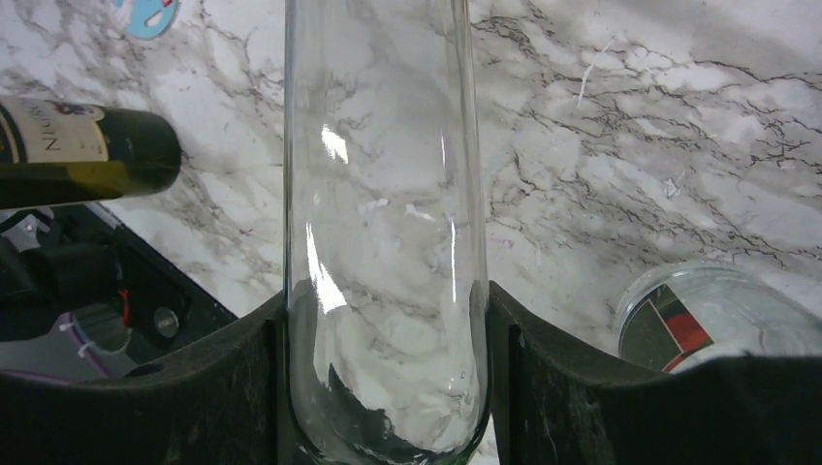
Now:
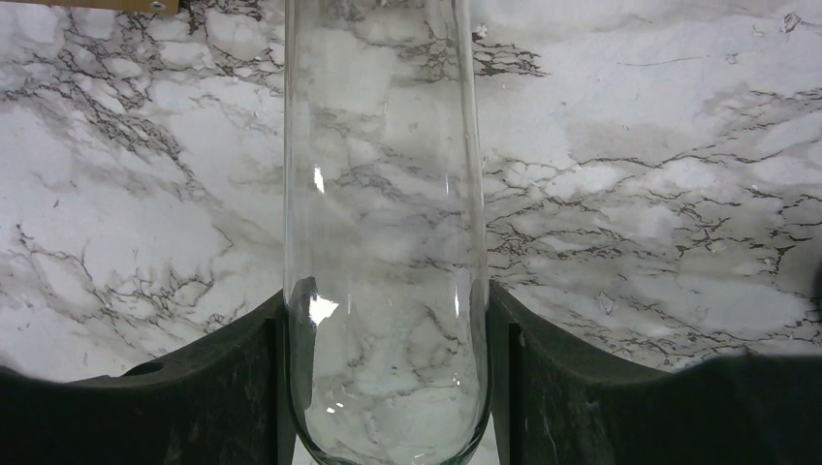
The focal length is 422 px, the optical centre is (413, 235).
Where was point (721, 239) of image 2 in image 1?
[794, 159]
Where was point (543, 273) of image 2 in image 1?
[626, 149]
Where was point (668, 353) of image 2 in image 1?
[706, 243]
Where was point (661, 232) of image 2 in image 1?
[743, 140]
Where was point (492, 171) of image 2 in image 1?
[616, 50]
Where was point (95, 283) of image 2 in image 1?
[251, 65]
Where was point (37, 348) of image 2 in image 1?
[191, 108]
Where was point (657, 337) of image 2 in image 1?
[702, 228]
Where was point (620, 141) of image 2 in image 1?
[740, 50]
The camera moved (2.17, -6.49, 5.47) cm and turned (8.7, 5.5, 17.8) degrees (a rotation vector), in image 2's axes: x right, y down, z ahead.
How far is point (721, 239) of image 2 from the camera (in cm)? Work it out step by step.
Same point in image 1: (794, 159)
Lens distortion: small
Corrected for the turn = (794, 159) rotated by (-8.7, -5.5, -17.8) degrees = (689, 131)
Shift in y = 131 - 239 = -108 px
Pixels from centre = 131 - 235 = -104 px
Depth = (focal length * move down - pixels from centre * move ahead) / shift = (422 * (-6.49) - (-104) * 5.47) / (-108) = (-2738.78 - (-568.88)) / (-108) = -2169.9 / (-108) = 20.1 cm
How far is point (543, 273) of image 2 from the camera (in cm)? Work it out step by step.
Same point in image 1: (626, 149)
Lens distortion: small
Corrected for the turn = (626, 149) rotated by (-8.7, -5.5, -17.8) degrees = (549, 165)
Shift in y = 165 - 273 = -108 px
Pixels from centre = 165 - 235 = -70 px
Depth = (focal length * move down - pixels from centre * move ahead) / shift = (422 * (-6.49) - (-70) * 5.47) / (-108) = (-2738.78 - (-382.9)) / (-108) = -2355.88 / (-108) = 21.8 cm
